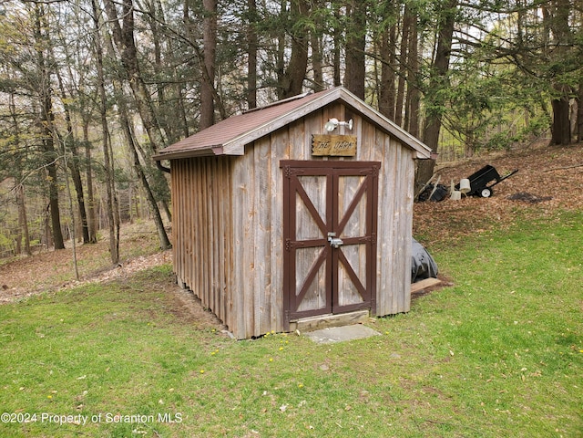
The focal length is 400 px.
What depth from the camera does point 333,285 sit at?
606cm

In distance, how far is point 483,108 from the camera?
27.8 ft

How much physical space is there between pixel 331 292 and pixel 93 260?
11582 mm

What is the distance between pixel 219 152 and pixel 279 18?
5.24 m

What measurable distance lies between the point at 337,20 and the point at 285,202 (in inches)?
171

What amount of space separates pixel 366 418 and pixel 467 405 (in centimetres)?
107

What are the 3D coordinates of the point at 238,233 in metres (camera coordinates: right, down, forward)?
(-0.71, 0.19, 5.36)

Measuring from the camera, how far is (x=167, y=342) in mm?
5387

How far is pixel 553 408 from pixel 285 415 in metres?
2.63

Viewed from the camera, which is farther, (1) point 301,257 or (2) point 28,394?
(1) point 301,257

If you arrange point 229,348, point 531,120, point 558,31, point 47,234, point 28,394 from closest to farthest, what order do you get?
point 28,394 → point 229,348 → point 558,31 → point 531,120 → point 47,234

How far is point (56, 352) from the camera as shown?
4.96m

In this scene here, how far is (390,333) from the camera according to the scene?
18.9ft

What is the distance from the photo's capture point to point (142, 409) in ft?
12.5

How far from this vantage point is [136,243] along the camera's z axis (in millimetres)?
16781

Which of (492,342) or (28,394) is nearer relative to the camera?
(28,394)

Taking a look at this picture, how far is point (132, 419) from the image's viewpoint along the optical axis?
365cm

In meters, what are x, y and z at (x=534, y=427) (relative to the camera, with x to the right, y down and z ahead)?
(2.21, 1.89, 3.66)

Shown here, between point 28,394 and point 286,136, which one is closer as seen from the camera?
point 28,394

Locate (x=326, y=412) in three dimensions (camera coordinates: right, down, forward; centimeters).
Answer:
(33, 185, 383)

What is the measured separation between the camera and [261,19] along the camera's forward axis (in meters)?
9.94

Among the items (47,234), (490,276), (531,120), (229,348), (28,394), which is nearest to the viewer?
(28,394)

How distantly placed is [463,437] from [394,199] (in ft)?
12.1
